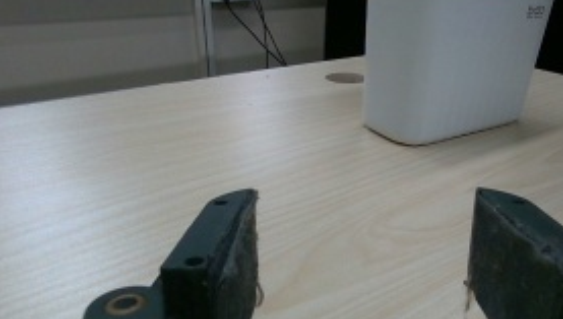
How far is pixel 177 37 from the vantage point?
1512 millimetres

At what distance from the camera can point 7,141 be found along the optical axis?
34.0 centimetres

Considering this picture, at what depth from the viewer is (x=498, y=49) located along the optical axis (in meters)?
0.320

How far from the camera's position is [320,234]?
0.735ft

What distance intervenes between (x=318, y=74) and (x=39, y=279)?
1.268 feet

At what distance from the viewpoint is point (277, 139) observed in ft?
1.119

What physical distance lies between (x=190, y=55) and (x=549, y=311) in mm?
1576

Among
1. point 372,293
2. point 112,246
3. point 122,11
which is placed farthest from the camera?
point 122,11

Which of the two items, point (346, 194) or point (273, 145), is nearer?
point (346, 194)

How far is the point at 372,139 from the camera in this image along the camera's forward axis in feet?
1.116

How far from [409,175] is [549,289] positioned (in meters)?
0.220

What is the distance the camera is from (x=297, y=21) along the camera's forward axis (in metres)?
1.712

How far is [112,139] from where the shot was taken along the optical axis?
34.1cm

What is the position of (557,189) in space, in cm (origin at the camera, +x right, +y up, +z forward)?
(17.6, -1.9, 26.3)

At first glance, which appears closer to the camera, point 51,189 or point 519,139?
point 51,189

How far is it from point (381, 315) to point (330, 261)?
0.133 ft

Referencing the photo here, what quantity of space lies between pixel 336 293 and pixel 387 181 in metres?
0.110

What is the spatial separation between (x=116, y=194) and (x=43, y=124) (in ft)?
0.476

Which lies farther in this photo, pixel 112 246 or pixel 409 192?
pixel 409 192

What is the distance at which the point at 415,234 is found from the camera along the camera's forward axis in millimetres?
222

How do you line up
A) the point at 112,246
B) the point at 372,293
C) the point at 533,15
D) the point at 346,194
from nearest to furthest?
the point at 372,293 < the point at 112,246 < the point at 346,194 < the point at 533,15

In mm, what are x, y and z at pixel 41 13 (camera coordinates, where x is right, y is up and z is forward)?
(-641, 392, 1292)

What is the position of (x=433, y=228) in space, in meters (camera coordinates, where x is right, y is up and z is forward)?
(0.081, -0.037, 0.227)
